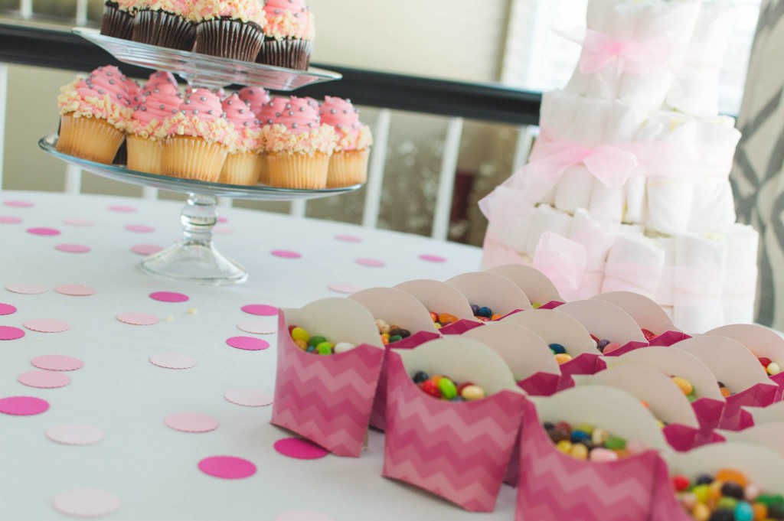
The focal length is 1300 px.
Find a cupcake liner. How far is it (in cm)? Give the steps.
Pixel: (229, 39)
Opposite edges: (196, 35), (262, 41)
Span in the image = sqrt((262 - 196)**2 + (41 - 35)**2) = 66 px
True span ~ 6.2 cm
Distance from the camera = focal length * true span / span in the image = 1300 * 6.2 / 66 = 122.1 cm
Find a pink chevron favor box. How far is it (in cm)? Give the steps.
Pixel: (452, 427)
Opposite edges: (444, 339), (462, 507)
Span in the image = sqrt((462 - 444)**2 + (507 - 339)**2) = 169 px
True span ~ 11.0 cm
Distance from the camera = focal length * true span / span in the image = 1300 * 11.0 / 169 = 84.6 cm
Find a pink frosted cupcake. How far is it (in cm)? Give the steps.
Pixel: (94, 115)
Opposite edges: (83, 157), (108, 66)
Span in the image = sqrt((108 - 83)**2 + (157 - 66)**2) = 94 px
True span ~ 8.9 cm
Distance from the camera = focal length * true span / span in the image = 1300 * 8.9 / 94 = 123.1 cm
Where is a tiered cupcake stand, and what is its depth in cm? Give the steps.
Pixel: (198, 193)
Opposite edges: (194, 54), (205, 282)
Span in the image = sqrt((205 - 194)**2 + (282 - 54)**2) = 228 px
True span ~ 22.0 cm
Distance from the camera = focal length * true span / span in the image = 1300 * 22.0 / 228 = 125.4 cm
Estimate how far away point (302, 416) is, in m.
0.904
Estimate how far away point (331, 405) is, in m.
0.888
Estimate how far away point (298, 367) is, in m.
0.895
